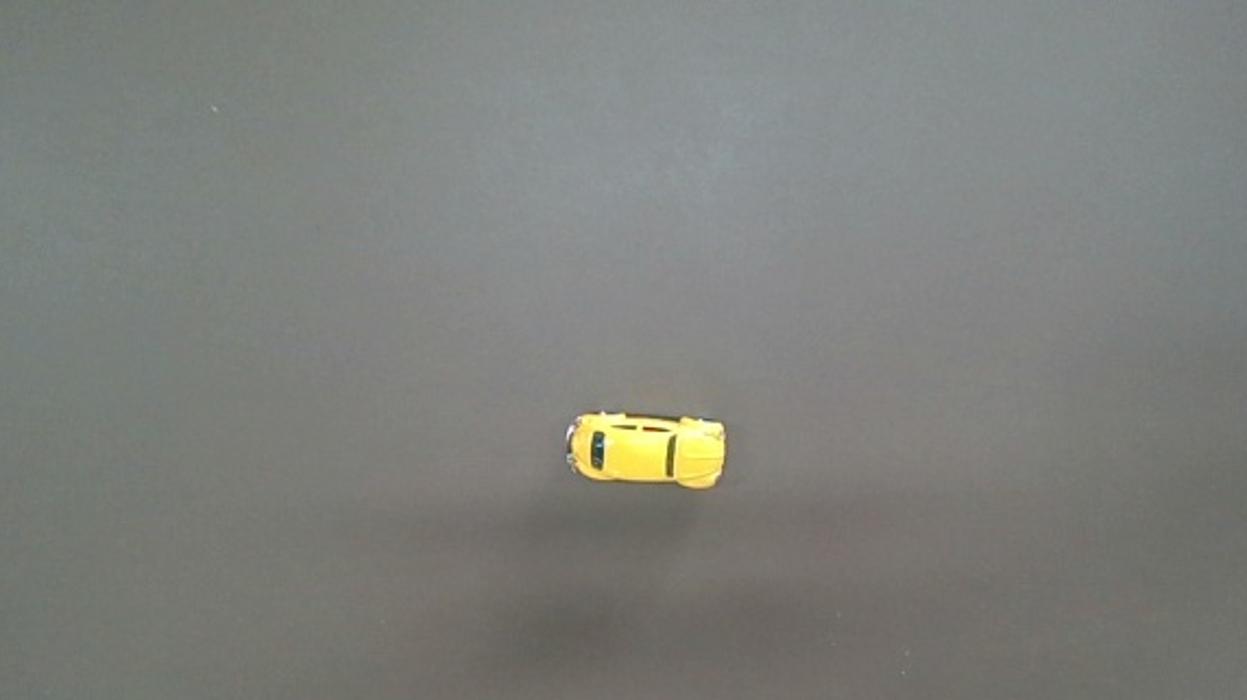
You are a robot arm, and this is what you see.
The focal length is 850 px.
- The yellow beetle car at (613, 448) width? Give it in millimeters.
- Around 45 millimeters
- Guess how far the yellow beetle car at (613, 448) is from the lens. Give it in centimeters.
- Around 56.9 centimeters
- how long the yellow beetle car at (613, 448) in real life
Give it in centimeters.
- Around 10.9 centimeters
